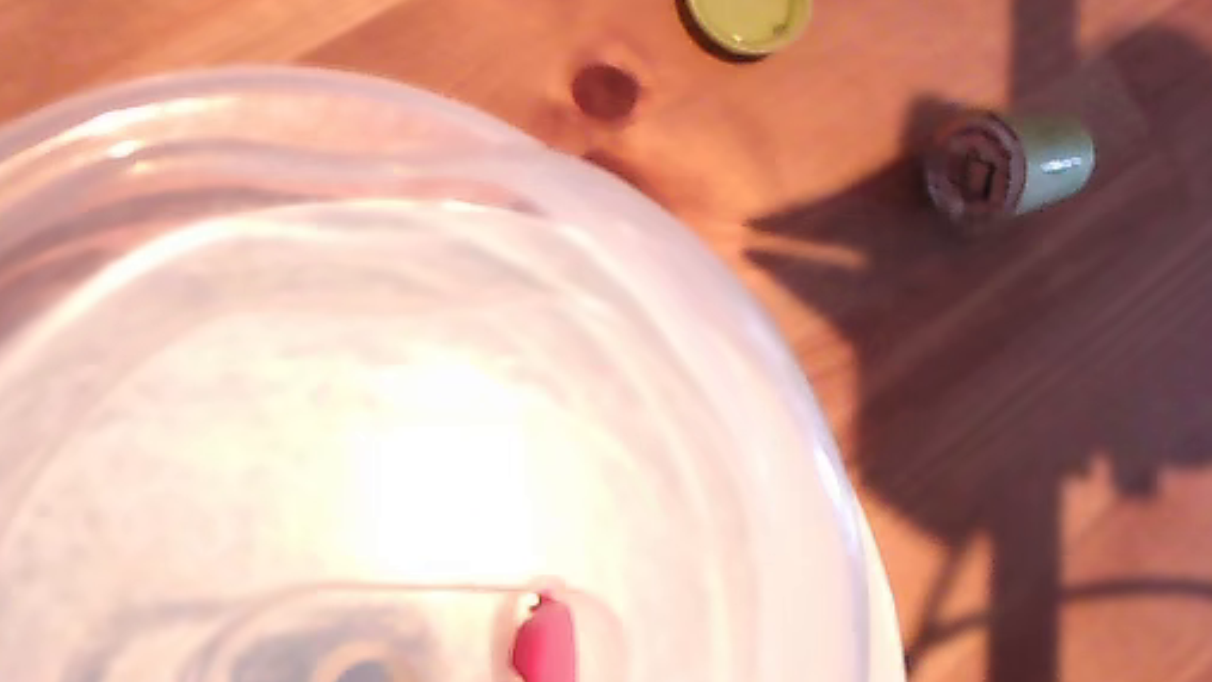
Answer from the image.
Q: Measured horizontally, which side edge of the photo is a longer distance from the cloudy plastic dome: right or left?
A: right
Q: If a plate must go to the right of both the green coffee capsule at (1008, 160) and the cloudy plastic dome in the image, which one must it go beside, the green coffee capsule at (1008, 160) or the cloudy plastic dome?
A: the green coffee capsule
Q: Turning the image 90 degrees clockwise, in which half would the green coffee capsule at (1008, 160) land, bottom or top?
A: bottom
